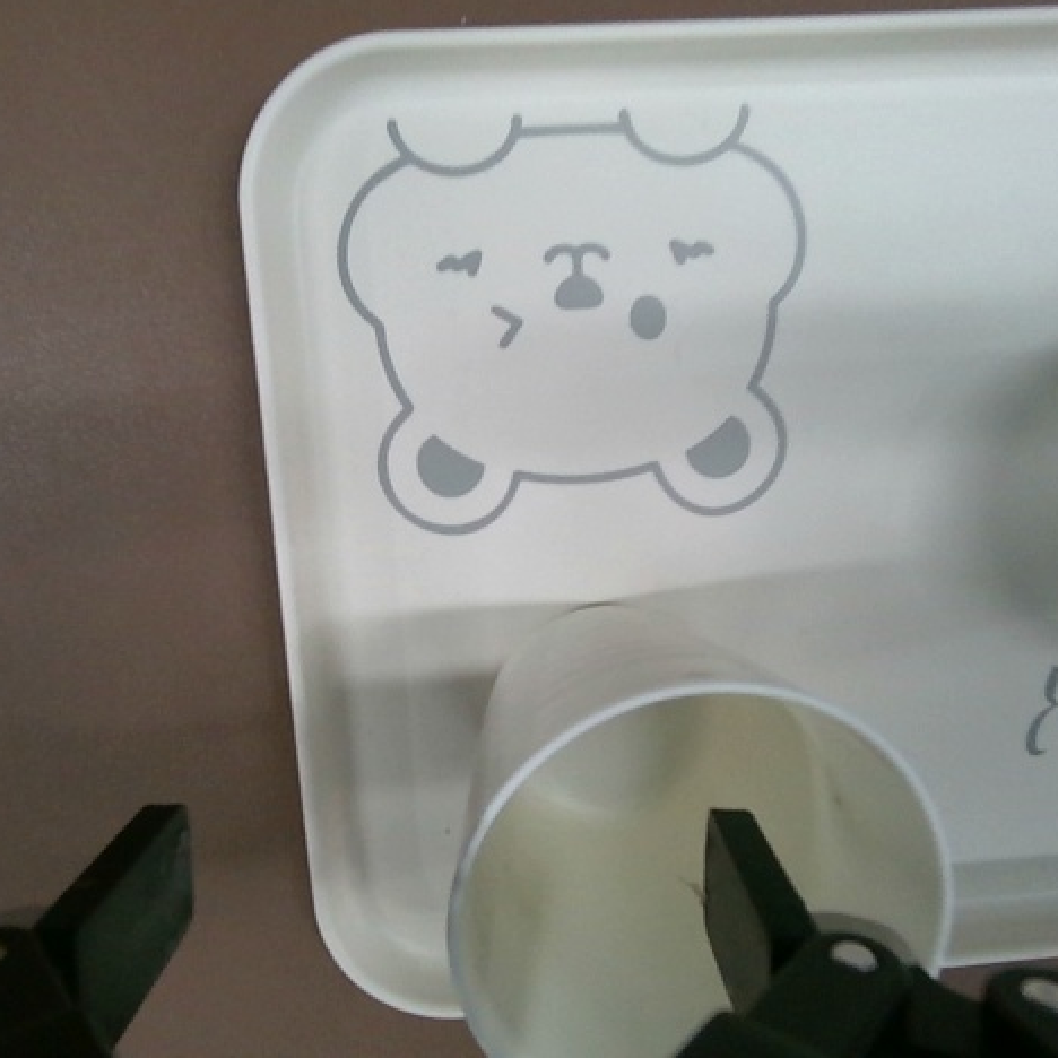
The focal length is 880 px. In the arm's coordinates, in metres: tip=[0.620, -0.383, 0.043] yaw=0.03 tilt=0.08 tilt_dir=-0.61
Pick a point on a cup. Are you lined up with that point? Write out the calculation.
Cup: pixel (663, 729)
Going straight down, the gripper lands at: (447, 856)
Error right in the picture: about 0.052 m
Error up in the picture: about 0.006 m
Picture right, in the arm's axes = (cos(yaw), sin(yaw)) = (cos(0.03), sin(0.03)) = (1.000, 0.030)
Picture up, in the arm's axes = (-sin(yaw), cos(yaw)) = (-0.030, 1.000)
Move = error right * picture right + error up * picture up = 0.052 * (1.000, 0.030) + 0.006 * (-0.030, 1.000) = (0.052, 0.008) m
New position = tip + move = (0.620, -0.383) + (0.052, 0.008) = (0.672, -0.375) m
Length of the move = sqrt(0.052^2 + 0.008^2) = 0.053 m
Lined up (within 0.02 m)? 0.053 >= 0.02, so no
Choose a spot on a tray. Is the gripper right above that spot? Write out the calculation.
Tray: pixel (769, 333)
Going straight down, the gripper lands at: (447, 856)
Error right in the picture: about 0.076 m
Error up in the picture: about 0.100 m
Picture right, in the arm's axes = (cos(yaw), sin(yaw)) = (cos(0.03), sin(0.03)) = (1.000, 0.030)
Picture up, in the arm's axes = (-sin(yaw), cos(yaw)) = (-0.030, 1.000)
Move = error right * picture right + error up * picture up = 0.076 * (1.000, 0.030) + 0.100 * (-0.030, 1.000) = (0.073, 0.102) m
New position = tip + move = (0.620, -0.383) + (0.073, 0.102) = (0.693, -0.281) m
Length of the move = sqrt(0.073^2 + 0.102^2) = 0.125 m
Lined up (within 0.02 m)? 0.125 >= 0.02, so no
